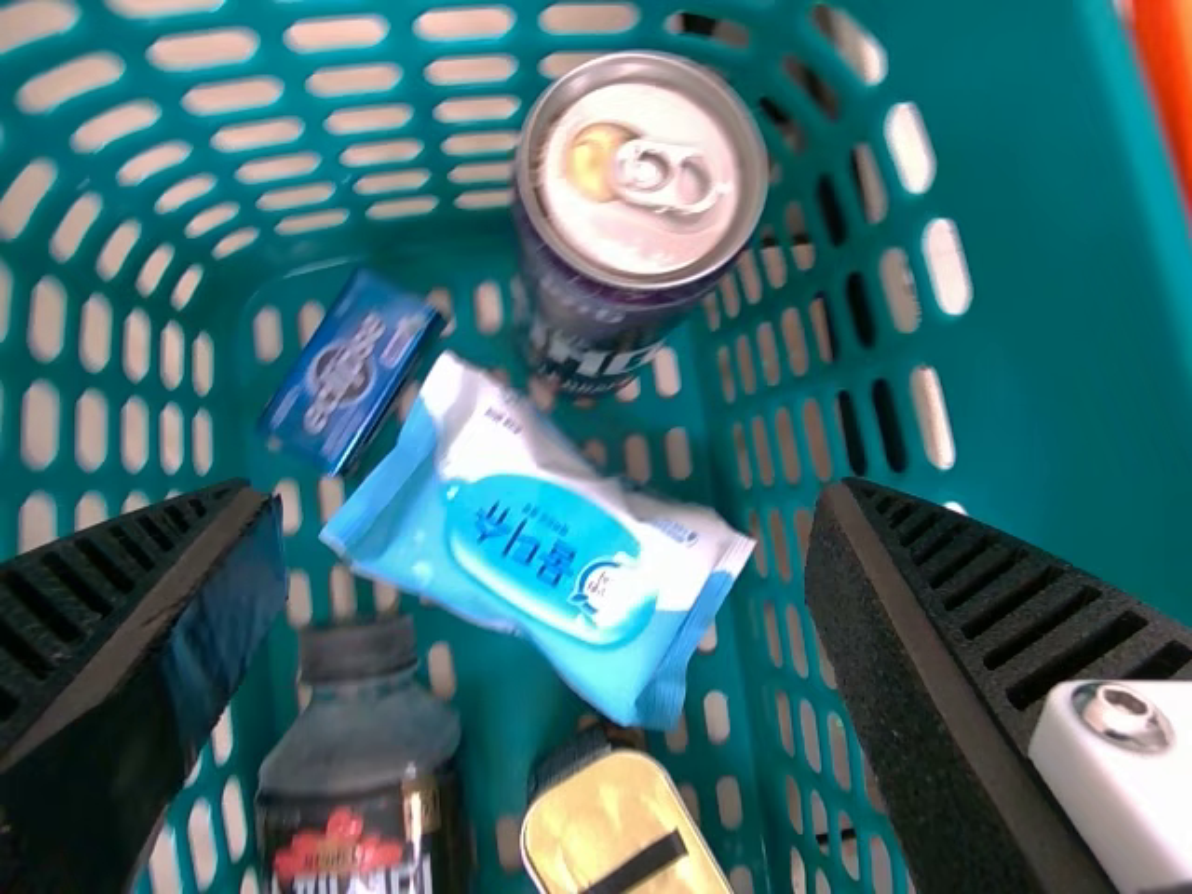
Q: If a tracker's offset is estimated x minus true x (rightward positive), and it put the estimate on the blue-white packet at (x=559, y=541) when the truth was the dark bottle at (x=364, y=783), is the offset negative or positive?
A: positive
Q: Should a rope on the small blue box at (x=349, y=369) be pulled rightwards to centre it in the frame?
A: yes
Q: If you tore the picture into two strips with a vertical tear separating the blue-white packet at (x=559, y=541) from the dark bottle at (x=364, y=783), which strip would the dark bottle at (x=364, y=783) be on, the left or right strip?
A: left
